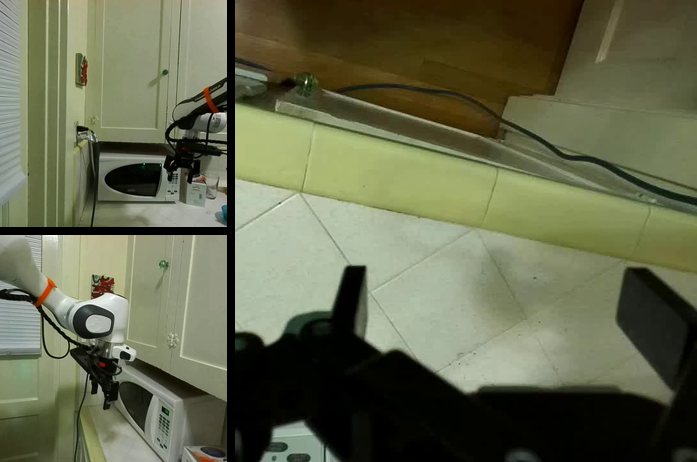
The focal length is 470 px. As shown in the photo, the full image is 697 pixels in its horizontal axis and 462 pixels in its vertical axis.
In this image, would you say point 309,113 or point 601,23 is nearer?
point 309,113

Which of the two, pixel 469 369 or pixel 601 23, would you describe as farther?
pixel 601 23

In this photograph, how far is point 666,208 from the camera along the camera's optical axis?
0.468m

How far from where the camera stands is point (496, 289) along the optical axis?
0.440 meters

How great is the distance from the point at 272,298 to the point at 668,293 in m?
0.325

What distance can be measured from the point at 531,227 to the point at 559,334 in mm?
121

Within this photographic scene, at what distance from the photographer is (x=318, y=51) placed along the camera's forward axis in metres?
1.118

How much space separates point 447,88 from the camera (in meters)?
1.242

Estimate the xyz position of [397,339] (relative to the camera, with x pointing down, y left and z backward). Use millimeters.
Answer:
(99, 63, -427)

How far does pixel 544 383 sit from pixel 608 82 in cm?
81.9

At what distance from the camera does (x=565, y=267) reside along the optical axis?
0.454m

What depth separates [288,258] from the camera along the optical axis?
373 mm

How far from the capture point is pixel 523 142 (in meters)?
1.192

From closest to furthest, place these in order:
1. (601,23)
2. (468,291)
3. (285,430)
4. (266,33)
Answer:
(285,430), (468,291), (266,33), (601,23)

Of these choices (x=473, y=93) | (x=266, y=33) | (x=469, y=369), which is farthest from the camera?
(x=473, y=93)

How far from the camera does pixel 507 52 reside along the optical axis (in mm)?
1262

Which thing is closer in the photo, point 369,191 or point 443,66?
point 369,191

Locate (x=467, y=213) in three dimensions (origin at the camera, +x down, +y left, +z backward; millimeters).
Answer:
(-15, -1, -405)

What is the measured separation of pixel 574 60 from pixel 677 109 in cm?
44.7

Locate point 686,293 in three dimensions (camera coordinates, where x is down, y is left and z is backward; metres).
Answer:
(0.063, -0.217, -0.505)

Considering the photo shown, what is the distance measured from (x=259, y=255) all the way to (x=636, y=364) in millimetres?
392

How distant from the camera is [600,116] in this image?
0.909 metres

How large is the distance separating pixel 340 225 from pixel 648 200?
0.304m
